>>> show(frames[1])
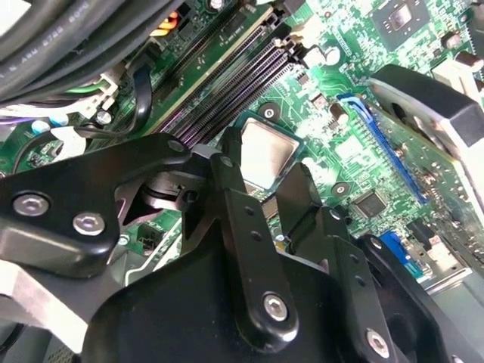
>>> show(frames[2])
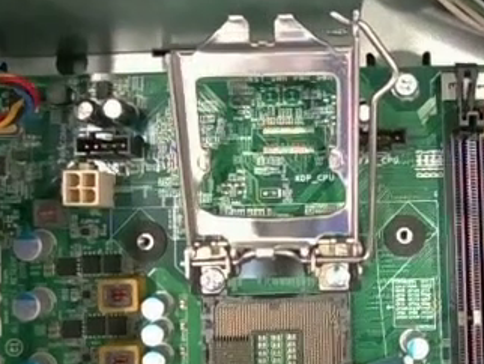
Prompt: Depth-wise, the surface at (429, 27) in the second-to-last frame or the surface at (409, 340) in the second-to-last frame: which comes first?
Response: The surface at (409, 340) in the second-to-last frame.

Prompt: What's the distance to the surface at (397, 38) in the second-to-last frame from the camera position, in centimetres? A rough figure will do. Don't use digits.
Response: Fourteen centimetres.

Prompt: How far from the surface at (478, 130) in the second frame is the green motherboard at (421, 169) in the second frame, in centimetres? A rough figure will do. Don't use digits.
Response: Two centimetres.

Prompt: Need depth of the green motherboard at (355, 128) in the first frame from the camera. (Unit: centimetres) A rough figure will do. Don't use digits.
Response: Seventeen centimetres.

